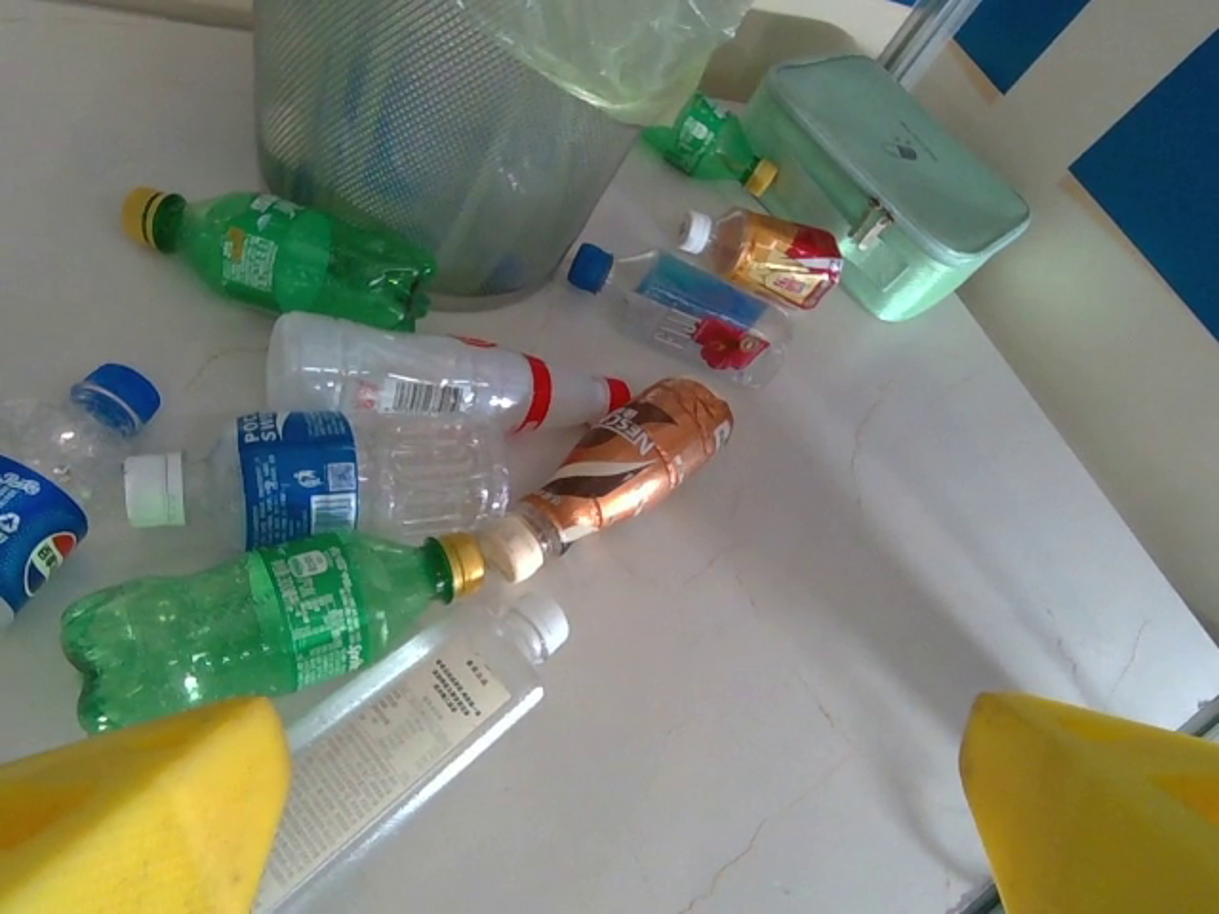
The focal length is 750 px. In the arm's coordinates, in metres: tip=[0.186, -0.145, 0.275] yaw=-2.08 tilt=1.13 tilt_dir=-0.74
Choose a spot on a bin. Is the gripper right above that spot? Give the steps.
Bin: pixel (421, 134)
Where the gripper would land: (342, 911)
Gap right in the image ≈ -0.042 m, ignoring height (the point only appears right of the landing spot because of the viewpoint)
Gap up in the image ≈ 0.315 m
Image right, in the arm's axes = (cos(yaw), sin(yaw)) = (cos(-2.08), sin(-2.08)) = (-0.487, -0.873)
Image up, in the arm's axes = (-sin(yaw), cos(yaw)) = (0.873, -0.487)
Move = gap right × image right + gap up × image up = -0.042 × (-0.487, -0.873) + 0.315 × (0.873, -0.487) = (0.295, -0.117) m
Goal = tip + move = (0.186, -0.145) + (0.295, -0.117) = (0.481, -0.262) m
Distance to move = √(0.295² + (-0.117)²) = 0.317 m
Lined up (within 0.02 m)? 0.317 ≥ 0.02, so no
